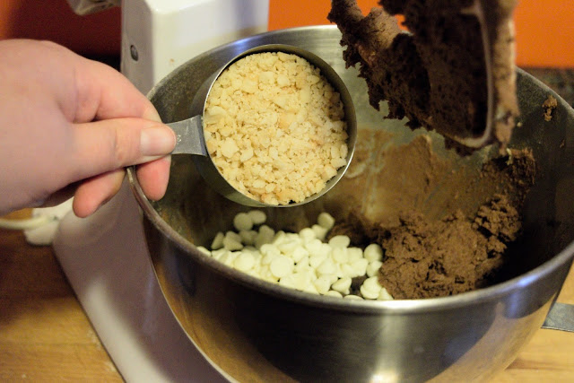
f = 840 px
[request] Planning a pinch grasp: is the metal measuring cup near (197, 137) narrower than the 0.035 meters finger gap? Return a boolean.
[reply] False
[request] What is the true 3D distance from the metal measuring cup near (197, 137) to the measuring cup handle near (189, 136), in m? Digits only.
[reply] 0.005
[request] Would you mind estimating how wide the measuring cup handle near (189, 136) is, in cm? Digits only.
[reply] 1.8
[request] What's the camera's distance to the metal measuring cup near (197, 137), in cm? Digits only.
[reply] 42.4
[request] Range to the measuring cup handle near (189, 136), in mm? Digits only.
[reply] 421
